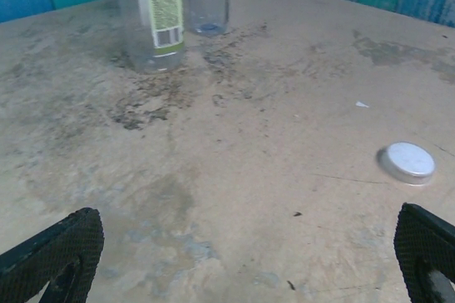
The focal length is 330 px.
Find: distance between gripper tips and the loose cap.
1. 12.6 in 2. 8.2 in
2
